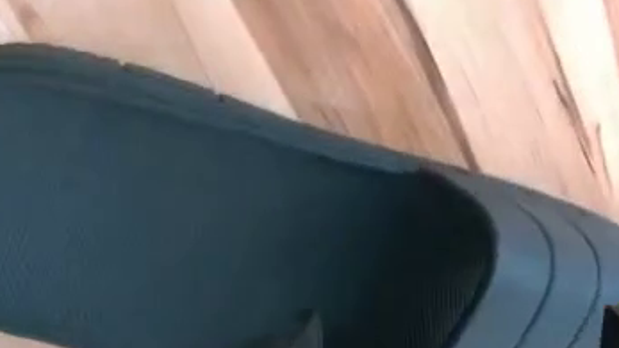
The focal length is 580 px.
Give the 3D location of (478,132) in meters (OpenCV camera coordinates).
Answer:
(0.056, -0.014, 0.185)

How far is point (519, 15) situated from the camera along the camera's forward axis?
17.4cm

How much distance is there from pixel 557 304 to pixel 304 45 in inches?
3.97

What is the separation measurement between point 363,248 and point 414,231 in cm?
1.9

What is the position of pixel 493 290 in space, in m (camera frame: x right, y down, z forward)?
(0.045, 0.028, 0.134)

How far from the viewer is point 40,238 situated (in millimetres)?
177

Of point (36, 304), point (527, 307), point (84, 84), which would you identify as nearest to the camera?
point (527, 307)

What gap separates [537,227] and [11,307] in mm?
153

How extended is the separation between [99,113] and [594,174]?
160mm

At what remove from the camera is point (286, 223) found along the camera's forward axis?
17.9 cm

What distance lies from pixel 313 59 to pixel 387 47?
2.2 cm

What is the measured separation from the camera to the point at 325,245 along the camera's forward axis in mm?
181

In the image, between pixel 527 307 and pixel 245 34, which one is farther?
pixel 245 34

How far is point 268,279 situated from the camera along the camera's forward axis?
0.186 metres

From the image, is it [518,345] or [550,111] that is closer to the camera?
[518,345]

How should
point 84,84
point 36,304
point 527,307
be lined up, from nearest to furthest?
point 527,307, point 84,84, point 36,304

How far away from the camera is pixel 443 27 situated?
0.568 feet

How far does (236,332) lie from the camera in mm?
192

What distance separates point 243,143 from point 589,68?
0.113 metres

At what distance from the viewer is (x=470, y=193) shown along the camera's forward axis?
0.480 feet

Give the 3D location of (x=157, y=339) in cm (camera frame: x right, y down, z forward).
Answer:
(-4.8, 5.3, 19.1)

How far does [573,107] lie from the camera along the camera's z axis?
185mm
